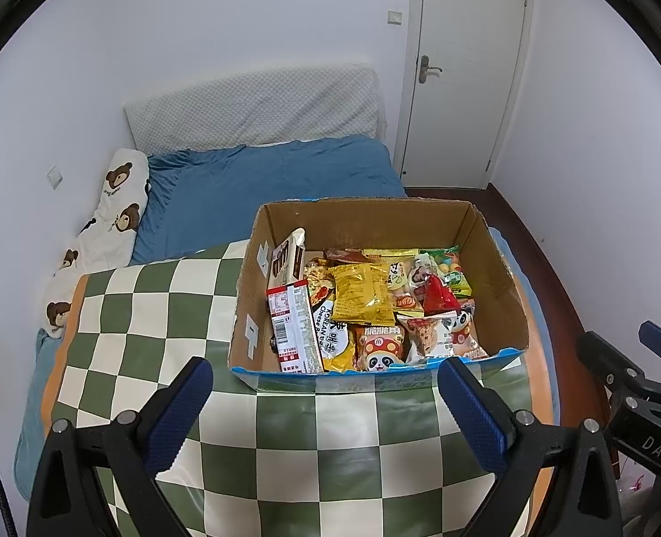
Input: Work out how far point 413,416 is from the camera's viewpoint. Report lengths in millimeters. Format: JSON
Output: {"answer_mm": 276}
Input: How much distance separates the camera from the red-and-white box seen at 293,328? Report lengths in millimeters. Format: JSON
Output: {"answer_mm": 309}
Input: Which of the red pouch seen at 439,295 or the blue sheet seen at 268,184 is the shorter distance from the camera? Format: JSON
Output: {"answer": "red pouch"}
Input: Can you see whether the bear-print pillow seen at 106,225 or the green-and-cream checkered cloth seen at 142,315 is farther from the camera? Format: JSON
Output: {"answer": "bear-print pillow"}
